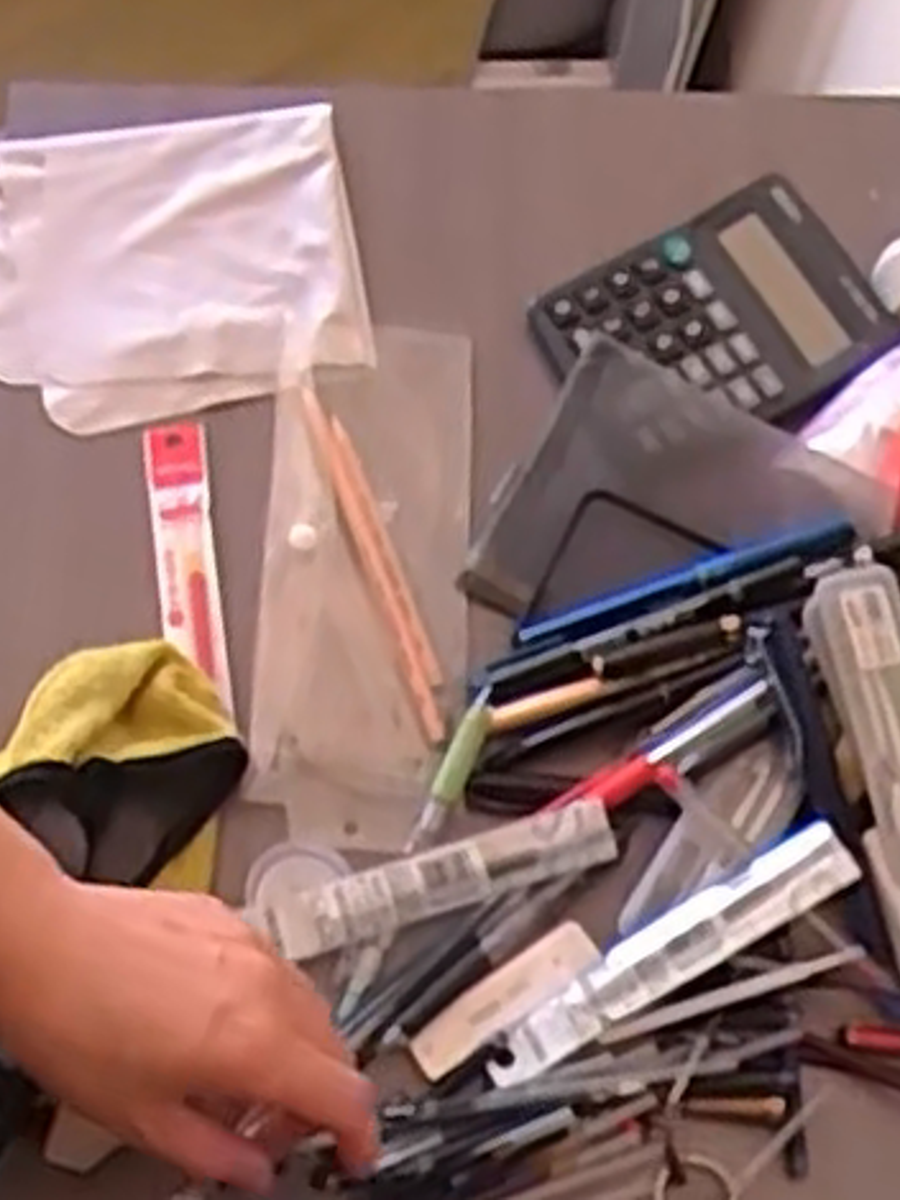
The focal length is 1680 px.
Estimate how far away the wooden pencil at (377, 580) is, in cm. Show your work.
Opposite edges: (306, 384), (444, 741)
Real size across the line of sight: about 15.6 cm
Size in pixels = sqrt((444 - 306)^2 + (741 - 384)^2) = 383 px
Depth = focal length * real size / size in pixels = 1680 * 15.6 / 383 = 68.4 cm
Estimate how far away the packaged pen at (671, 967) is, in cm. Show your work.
Opposite edges: (488, 1065), (846, 848)
Real size across the line of sight: about 15.3 cm
Size in pixels = sqrt((846 - 488)^2 + (1065 - 848)^2) = 419 px
Depth = focal length * real size / size in pixels = 1680 * 15.3 / 419 = 61.3 cm
